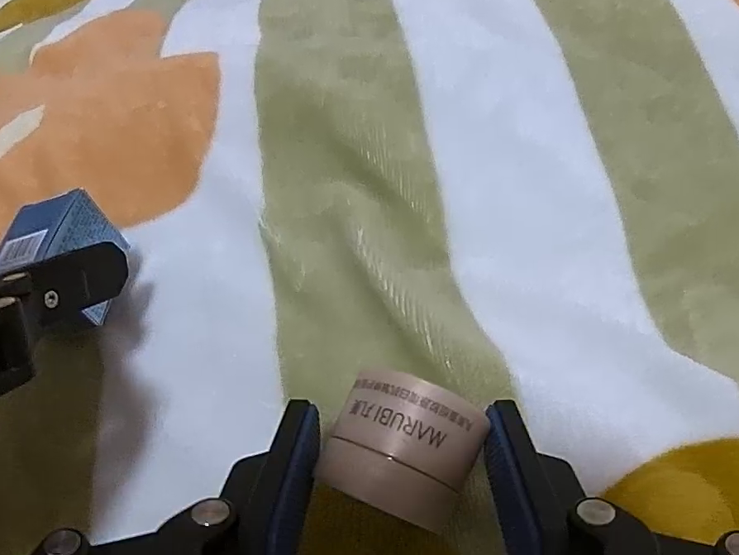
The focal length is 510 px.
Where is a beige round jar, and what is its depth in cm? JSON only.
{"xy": [407, 449], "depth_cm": 10.0}
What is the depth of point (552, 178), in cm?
18.6
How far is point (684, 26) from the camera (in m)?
0.194
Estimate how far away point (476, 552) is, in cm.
11.5
